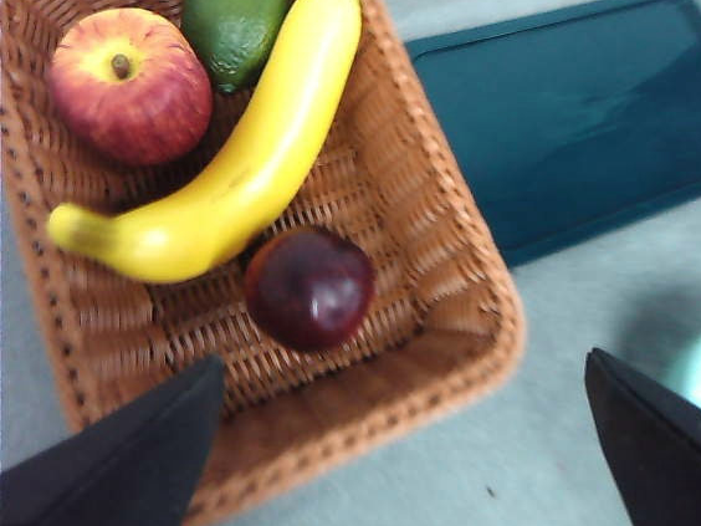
Moving the yellow banana horizontally to reach the dark green tray located at [597, 119]: right or left? Right
If the wicker basket located at [429, 245] were picked up and set down at the dark green tray located at [597, 119], which way would it have moved across the image: left or right? Right
Using the dark green tray located at [597, 119] as the origin, is the wicker basket located at [429, 245] up or down along the image's vertical axis? Down
which way does the red apple need to move to get to the wicker basket located at [429, 245]? left or right? Right
